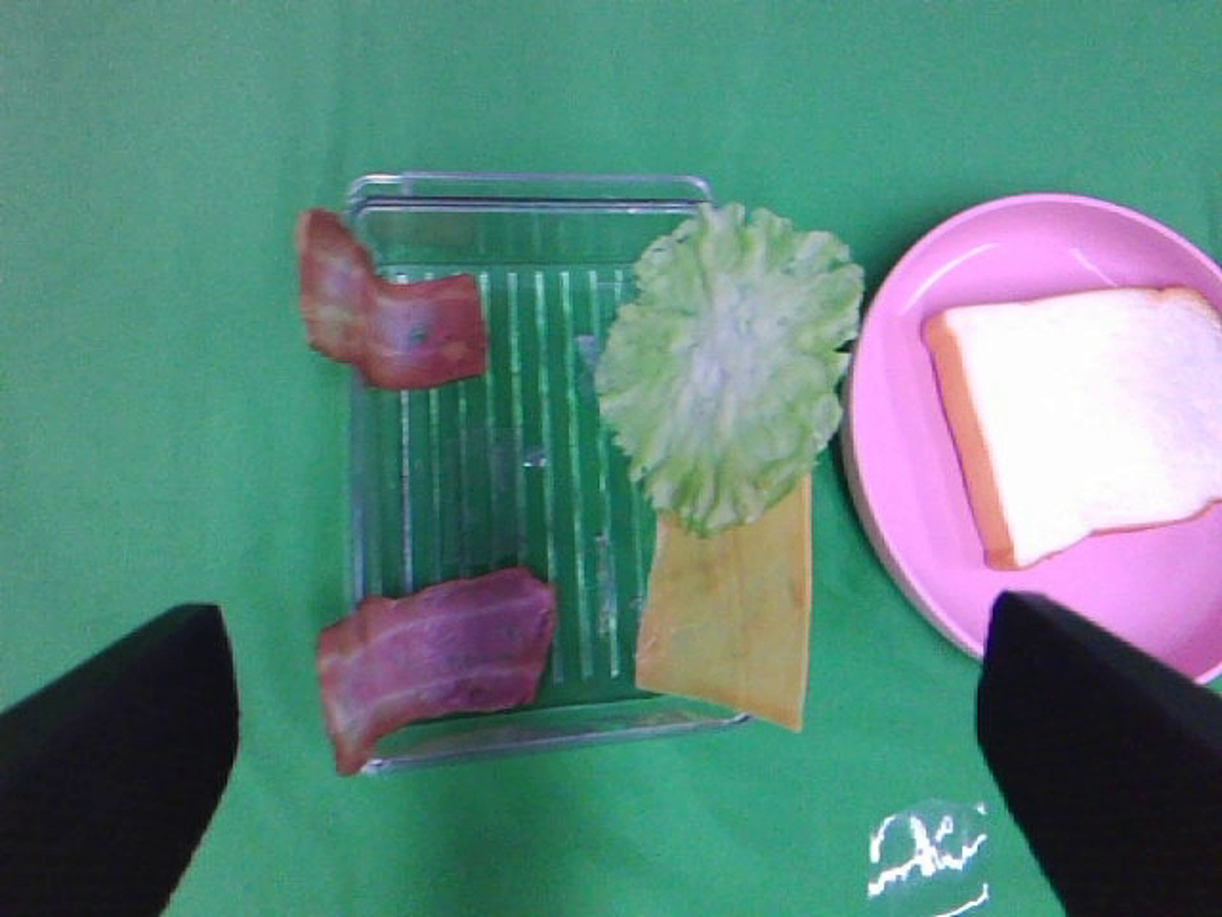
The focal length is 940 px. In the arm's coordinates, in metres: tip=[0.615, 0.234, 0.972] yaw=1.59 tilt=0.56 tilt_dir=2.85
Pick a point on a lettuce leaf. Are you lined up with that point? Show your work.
Lettuce leaf: at (718, 371)
Going straight down, the gripper lands at: (471, 607)
Gap right in the image ≈ 0.081 m
Gap up in the image ≈ 0.084 m
Image right, in the arm's axes = (cos(yaw), sin(yaw)) = (cos(1.59), sin(1.59)) = (-0.019, 1.000)
Image up, in the arm's axes = (-sin(yaw), cos(yaw)) = (-1.000, -0.019)
Move = gap right × image right + gap up × image up = 0.081 × (-0.019, 1.000) + 0.084 × (-1.000, -0.019) = (-0.086, 0.079) m
Target = tip + move = (0.615, 0.234) + (-0.086, 0.079) = (0.529, 0.313) m
Distance to move = √((-0.086)² + 0.079²) = 0.117 m
Lined up (within 0.02 m)? 0.117 ≥ 0.02, so no
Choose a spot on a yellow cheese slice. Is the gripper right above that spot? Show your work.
Yellow cheese slice: at (722, 639)
Going straight down, the gripper lands at: (471, 607)
Gap right in the image ≈ 0.085 m
Gap up in the image ≈ -0.010 m
Image right, in the arm's axes = (cos(yaw), sin(yaw)) = (cos(1.59), sin(1.59)) = (-0.019, 1.000)
Image up, in the arm's axes = (-sin(yaw), cos(yaw)) = (-1.000, -0.019)
Move = gap right × image right + gap up × image up = 0.085 × (-0.019, 1.000) + (-0.010) × (-1.000, -0.019) = (0.008, 0.085) m
Target = tip + move = (0.615, 0.234) + (0.008, 0.085) = (0.623, 0.319) m
Distance to move = √(0.008² + 0.085²) = 0.085 m
Lined up (within 0.02 m)? 0.085 ≥ 0.02, so no
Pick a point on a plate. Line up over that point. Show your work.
Plate: at (1148, 583)
Going straight down, the gripper lands at: (471, 607)
Gap right in the image ≈ 0.284 m
Gap up in the image ≈ 0.013 m
Image right, in the arm's axes = (cos(yaw), sin(yaw)) = (cos(1.59), sin(1.59)) = (-0.019, 1.000)
Image up, in the arm's axes = (-sin(yaw), cos(yaw)) = (-1.000, -0.019)
Move = gap right × image right + gap up × image up = 0.284 × (-0.019, 1.000) + 0.013 × (-1.000, -0.019) = (-0.018, 0.284) m
Target = tip + move = (0.615, 0.234) + (-0.018, 0.284) = (0.597, 0.518) m
Distance to move = √((-0.018)² + 0.284²) = 0.285 m
Already lined up (within 0.02 m)? 0.285 ≥ 0.02, so no
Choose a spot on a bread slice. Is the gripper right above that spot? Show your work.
Bread slice: at (1079, 396)
Going straight down, the gripper lands at: (471, 607)
Gap right in the image ≈ 0.244 m
Gap up in the image ≈ 0.088 m
Image right, in the arm's axes = (cos(yaw), sin(yaw)) = (cos(1.59), sin(1.59)) = (-0.019, 1.000)
Image up, in the arm's axes = (-sin(yaw), cos(yaw)) = (-1.000, -0.019)
Move = gap right × image right + gap up × image up = 0.244 × (-0.019, 1.000) + 0.088 × (-1.000, -0.019) = (-0.093, 0.242) m
Target = tip + move = (0.615, 0.234) + (-0.093, 0.242) = (0.522, 0.476) m
Distance to move = √((-0.093)² + 0.242²) = 0.259 m
Lined up (within 0.02 m)? 0.259 ≥ 0.02, so no
